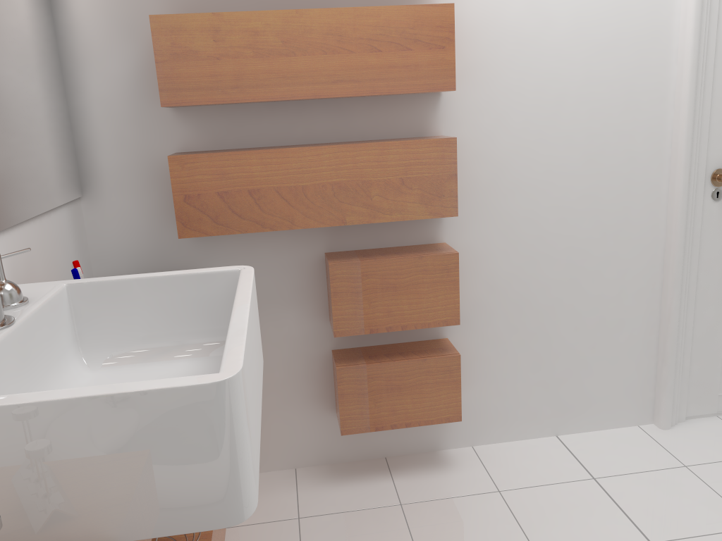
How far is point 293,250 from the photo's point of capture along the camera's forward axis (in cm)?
209

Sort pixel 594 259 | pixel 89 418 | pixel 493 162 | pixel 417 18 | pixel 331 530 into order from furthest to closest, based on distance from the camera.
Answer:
1. pixel 594 259
2. pixel 493 162
3. pixel 331 530
4. pixel 417 18
5. pixel 89 418

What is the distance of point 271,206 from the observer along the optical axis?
1.88 m

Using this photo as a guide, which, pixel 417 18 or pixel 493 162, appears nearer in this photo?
pixel 417 18

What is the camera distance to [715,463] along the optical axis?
2166 millimetres

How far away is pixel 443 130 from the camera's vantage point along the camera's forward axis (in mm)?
2059

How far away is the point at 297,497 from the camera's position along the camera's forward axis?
211cm

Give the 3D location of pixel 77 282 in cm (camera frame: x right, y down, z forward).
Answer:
(-62, 3, 137)

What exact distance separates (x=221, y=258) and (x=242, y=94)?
549 mm

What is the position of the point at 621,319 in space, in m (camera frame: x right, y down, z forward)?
(0.97, 0.18, 2.32)

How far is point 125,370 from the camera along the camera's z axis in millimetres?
1379

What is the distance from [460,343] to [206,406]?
1.54 m

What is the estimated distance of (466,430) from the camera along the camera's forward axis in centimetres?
234

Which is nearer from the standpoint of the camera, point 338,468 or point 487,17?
point 487,17

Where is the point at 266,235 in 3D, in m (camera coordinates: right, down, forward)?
(-0.31, -0.12, 2.06)

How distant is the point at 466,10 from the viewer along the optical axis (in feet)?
6.49

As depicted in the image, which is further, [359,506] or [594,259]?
[594,259]

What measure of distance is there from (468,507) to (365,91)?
1.34m

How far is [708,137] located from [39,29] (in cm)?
216

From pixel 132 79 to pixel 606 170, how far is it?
158cm

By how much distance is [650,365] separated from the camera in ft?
7.81

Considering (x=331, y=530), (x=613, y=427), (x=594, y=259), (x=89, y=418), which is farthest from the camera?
(x=613, y=427)

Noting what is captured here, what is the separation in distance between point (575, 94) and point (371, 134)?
703 mm
